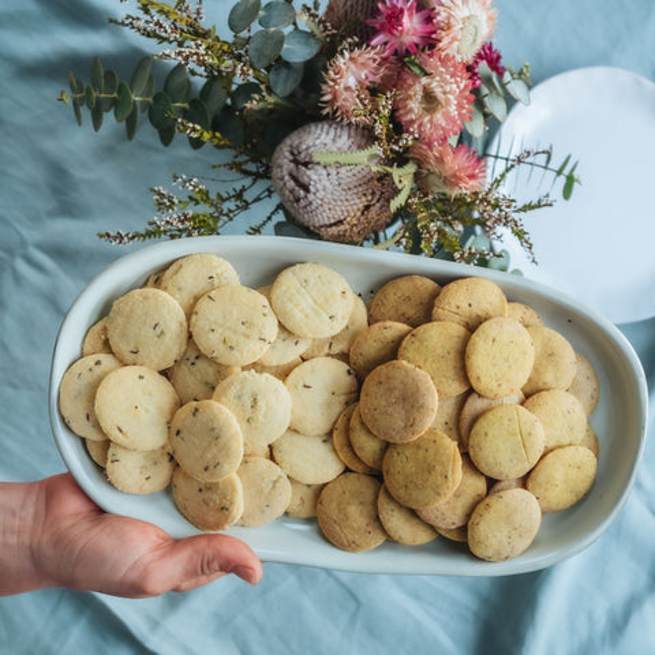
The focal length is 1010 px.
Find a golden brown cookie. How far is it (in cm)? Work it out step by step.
Position in the image: (397, 401)
Edge pixels: (393, 442), (401, 362)
Apparent span = √((401 - 393)² + (442 - 362)²) = 80 px
Actual span ≈ 4.7 cm
Distance = focal length · actual span / apparent span = 1010 · 4.7 / 80 = 59.3 cm
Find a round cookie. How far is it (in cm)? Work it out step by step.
Position in the image: (135, 407)
Edge pixels: (119, 369), (153, 449)
Apparent span = √((153 - 119)² + (449 - 369)²) = 87 px
Actual span ≈ 5.2 cm
Distance = focal length · actual span / apparent span = 1010 · 5.2 / 87 = 60.4 cm
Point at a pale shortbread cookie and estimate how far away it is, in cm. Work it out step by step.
Position in the image: (85, 393)
Edge pixels: (77, 434), (92, 355)
Apparent span = √((92 - 77)² + (434 - 355)²) = 80 px
Actual span ≈ 4.8 cm
Distance = focal length · actual span / apparent span = 1010 · 4.8 / 80 = 60.6 cm
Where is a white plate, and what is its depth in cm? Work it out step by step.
Position in the image: (369, 277)
Edge pixels: (53, 355), (639, 449)
Apparent span = √((639 - 53)² + (449 - 355)²) = 593 px
Actual span ≈ 36.1 cm
Distance = focal length · actual span / apparent span = 1010 · 36.1 / 593 = 61.5 cm
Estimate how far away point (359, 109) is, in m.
0.578
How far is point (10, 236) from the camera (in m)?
0.761
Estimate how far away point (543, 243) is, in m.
0.729
